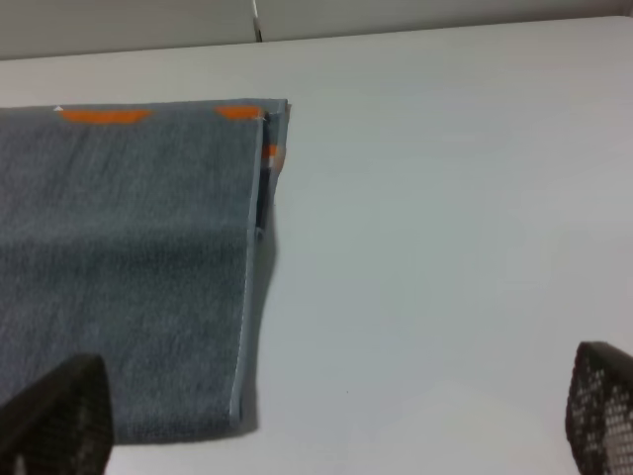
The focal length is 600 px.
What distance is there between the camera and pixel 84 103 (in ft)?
1.96

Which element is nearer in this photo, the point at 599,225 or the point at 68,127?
the point at 599,225

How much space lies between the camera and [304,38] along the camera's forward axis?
0.67 metres

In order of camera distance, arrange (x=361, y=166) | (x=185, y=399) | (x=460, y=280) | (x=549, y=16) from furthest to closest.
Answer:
(x=549, y=16), (x=361, y=166), (x=460, y=280), (x=185, y=399)

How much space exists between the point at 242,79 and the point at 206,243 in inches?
9.14

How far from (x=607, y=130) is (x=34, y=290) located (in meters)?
0.49

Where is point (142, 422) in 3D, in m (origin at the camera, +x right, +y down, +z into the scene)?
(-0.110, 0.115, 0.379)

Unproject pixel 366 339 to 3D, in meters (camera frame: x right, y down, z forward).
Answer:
(0.032, 0.070, 0.413)

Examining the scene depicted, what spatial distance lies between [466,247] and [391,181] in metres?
0.09

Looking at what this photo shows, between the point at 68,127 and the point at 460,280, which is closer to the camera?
the point at 460,280

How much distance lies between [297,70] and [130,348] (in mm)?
337

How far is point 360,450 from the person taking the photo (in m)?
0.36

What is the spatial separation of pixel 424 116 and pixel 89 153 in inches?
11.97

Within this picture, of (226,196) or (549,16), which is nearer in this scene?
(226,196)

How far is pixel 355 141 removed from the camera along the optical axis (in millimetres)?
544

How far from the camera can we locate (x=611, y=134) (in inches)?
20.87

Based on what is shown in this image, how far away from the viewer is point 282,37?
2.177 ft

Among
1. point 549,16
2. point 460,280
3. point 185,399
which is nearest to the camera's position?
point 185,399

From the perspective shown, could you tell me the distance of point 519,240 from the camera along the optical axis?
460 mm

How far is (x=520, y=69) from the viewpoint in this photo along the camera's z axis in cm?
59.6

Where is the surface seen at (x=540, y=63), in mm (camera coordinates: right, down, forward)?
(218, -172, 600)

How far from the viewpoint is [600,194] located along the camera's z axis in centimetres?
48.6

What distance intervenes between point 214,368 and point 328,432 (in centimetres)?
8.6
